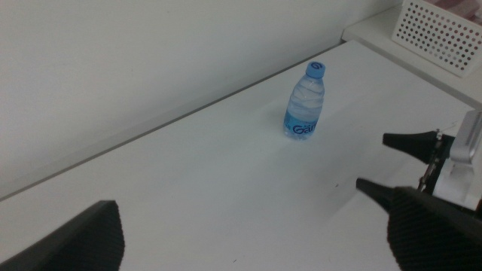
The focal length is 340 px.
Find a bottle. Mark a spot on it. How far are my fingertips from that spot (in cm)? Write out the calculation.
Where the fingertips would meet: at (252, 224), depth ≈ 11.9 cm
Bottle: at (305, 105), depth ≈ 62.0 cm
Ahead = object depth - fingertip depth = 62.0 - 11.9 = 50.1 cm
Right of the fingertips ≈ 11.3 cm
Down from the fingertips ≈ -8.6 cm
Straight-line distance = √(ahead² + right² + down²) = √(50.1² + 11.3² + (-8.6)²) = 52.1 cm
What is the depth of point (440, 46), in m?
0.855
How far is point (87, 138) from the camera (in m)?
0.670
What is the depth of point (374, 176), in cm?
63.4
